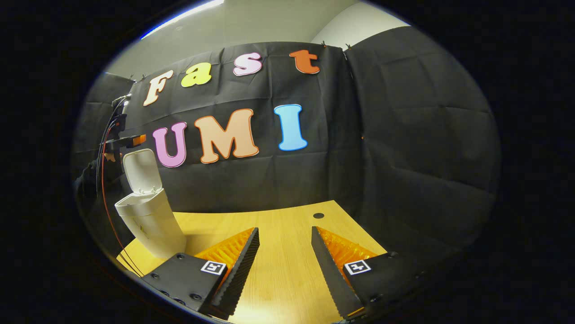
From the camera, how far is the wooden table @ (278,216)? 0.780 metres
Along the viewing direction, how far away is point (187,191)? 0.825 metres
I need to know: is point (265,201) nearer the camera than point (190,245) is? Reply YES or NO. NO
